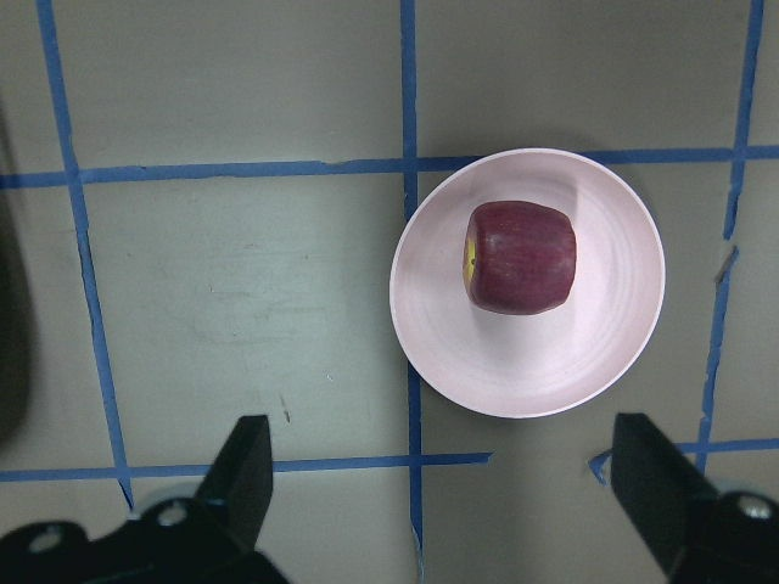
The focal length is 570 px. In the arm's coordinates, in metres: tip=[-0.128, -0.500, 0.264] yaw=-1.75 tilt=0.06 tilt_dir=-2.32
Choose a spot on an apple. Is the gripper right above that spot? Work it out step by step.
Apple: pixel (520, 242)
Going straight down, the gripper lands at: (406, 262)
Error right in the picture ≈ 0.067 m
Error up in the picture ≈ 0.020 m
Picture right, in the arm's axes = (cos(yaw), sin(yaw)) = (cos(-1.75), sin(-1.75)) = (-0.178, -0.984)
Picture up, in the arm's axes = (-sin(yaw), cos(yaw)) = (0.984, -0.178)
Move = error right * picture right + error up * picture up = 0.067 * (-0.178, -0.984) + 0.020 * (0.984, -0.178) = (0.008, -0.069) m
Target = tip + move = (-0.128, -0.500) + (0.008, -0.069) = (-0.120, -0.569) m
Distance to move = sqrt(0.008^2 + (-0.069)^2) = 0.069 m
Lined up (within 0.02 m)? 0.069 >= 0.02, so no
